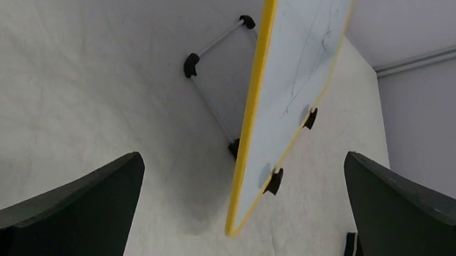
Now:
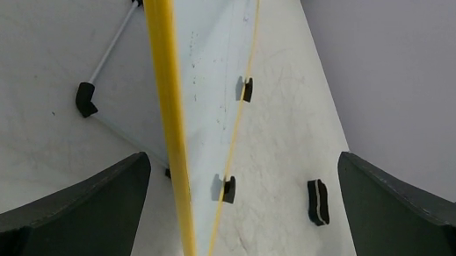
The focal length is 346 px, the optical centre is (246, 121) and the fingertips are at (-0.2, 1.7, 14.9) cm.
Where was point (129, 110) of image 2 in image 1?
[216, 88]
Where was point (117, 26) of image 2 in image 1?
[224, 31]
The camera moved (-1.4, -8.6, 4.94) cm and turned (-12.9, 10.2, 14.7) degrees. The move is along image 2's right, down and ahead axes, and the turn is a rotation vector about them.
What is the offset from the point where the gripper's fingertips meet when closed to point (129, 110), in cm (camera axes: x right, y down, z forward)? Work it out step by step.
Same point in image 1: (216, 88)
Lens distortion: small
Without the rotation = (216, 88) rotated by (12.9, -10.2, -14.7) degrees = (131, 22)
Parallax in y = 22 - 110 = -88 px
Pixels from centre = 22 - 121 = -99 px
Depth = (focal length * move down - pixels from centre * move ahead) / parallax = (346 * (-8.6) - (-99) * 4.94) / (-88) = (-2975.6 - (-489.06)) / (-88) = -2486.54 / (-88) = 28.3 cm
Right of the camera = (x - centre x) * depth / focal length = (129 - 246) * 28.3 / 346 = -9.6 cm
Down from the camera = (y - centre y) * depth / focal length = (110 - 121) * 28.3 / 346 = -0.9 cm
Offset = (right, down, depth) - fingertips = (-9.6, -0.9, 28.3) - (-0.2, 1.7, 14.9) = (-9.4, -2.6, 13.4) cm
Between the fingers? no
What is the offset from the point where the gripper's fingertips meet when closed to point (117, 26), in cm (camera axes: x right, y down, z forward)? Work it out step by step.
Same point in image 1: (224, 31)
Lens distortion: small
Without the rotation = (224, 31) rotated by (12.9, -10.2, -14.7) degrees = (120, -45)
Parallax in y = -45 - 26 = -71 px
Pixels from centre = -45 - 121 = -166 px
Depth = (focal length * move down - pixels from centre * move ahead) / parallax = (346 * (-8.6) - (-166) * 4.94) / (-71) = (-2975.6 - (-820.04)) / (-71) = -2155.56 / (-71) = 30.4 cm
Right of the camera ≈ -11.5 cm
Down from the camera ≈ -8.4 cm
Offset = (right, down, depth) - fingertips = (-11.5, -8.4, 30.4) - (-0.2, 1.7, 14.9) = (-11.3, -10.1, 15.5) cm
Between the fingers? no
